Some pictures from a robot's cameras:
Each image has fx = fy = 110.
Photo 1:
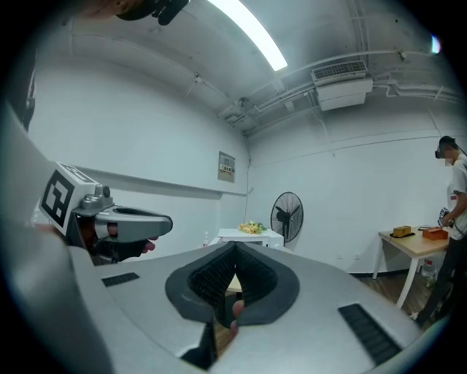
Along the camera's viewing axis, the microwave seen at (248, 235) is 0.73 metres out.
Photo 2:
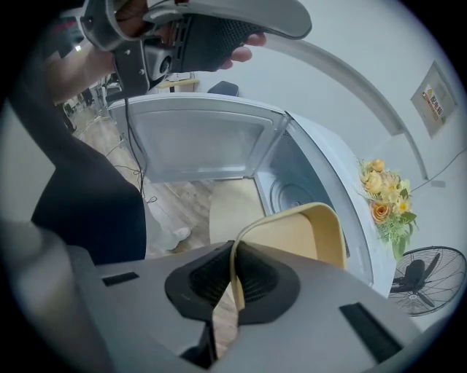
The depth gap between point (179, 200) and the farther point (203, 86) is 0.22 metres.
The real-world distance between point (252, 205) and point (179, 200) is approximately 0.88 metres.
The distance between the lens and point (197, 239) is 0.87 metres.
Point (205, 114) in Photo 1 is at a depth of 1.77 metres.
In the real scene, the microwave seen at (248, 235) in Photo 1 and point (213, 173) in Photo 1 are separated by 1.31 metres, point to point.
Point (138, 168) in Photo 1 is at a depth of 0.99 metres.
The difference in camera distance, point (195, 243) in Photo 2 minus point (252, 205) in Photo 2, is 0.50 metres.
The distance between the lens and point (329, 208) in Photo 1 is 1.42 metres.
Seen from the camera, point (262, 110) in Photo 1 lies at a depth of 1.89 metres.
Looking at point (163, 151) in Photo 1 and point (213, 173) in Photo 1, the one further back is point (213, 173) in Photo 1.
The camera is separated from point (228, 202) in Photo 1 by 2.11 metres.
